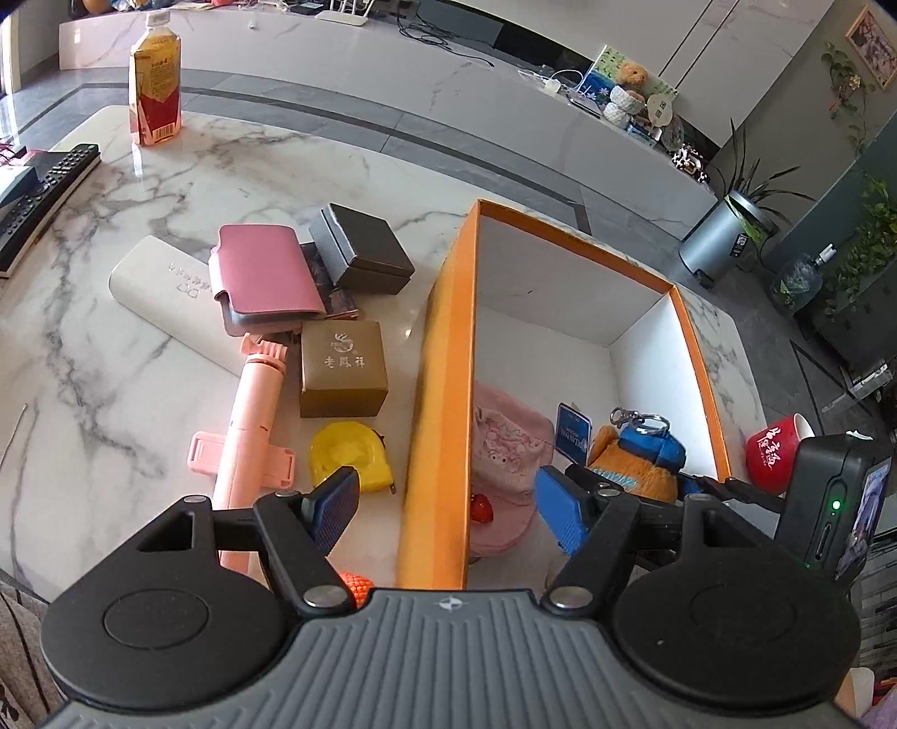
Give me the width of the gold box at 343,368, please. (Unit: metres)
Best guess: 0.056 metres.

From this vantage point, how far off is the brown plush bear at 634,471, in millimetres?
That's 229 millimetres.

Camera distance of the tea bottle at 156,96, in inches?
The tea bottle at 156,96 sits about 12.2 inches away.

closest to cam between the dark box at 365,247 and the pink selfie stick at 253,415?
It's the pink selfie stick.

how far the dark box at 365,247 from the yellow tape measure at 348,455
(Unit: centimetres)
Roughly 16.1 centimetres in a straight line.

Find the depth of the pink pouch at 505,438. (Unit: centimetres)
Approximately 28.2 centimetres.

